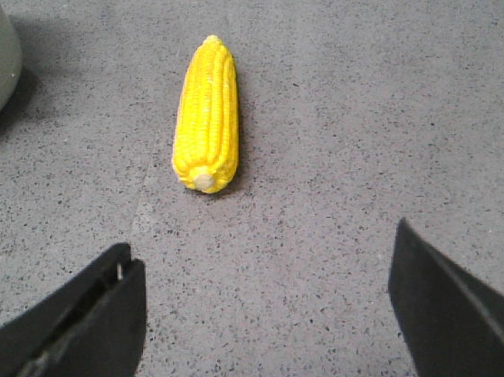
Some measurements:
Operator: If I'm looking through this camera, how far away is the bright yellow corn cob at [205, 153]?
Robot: I'd estimate 31.3 centimetres.
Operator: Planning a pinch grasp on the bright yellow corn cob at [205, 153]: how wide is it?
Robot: About 4.6 centimetres.
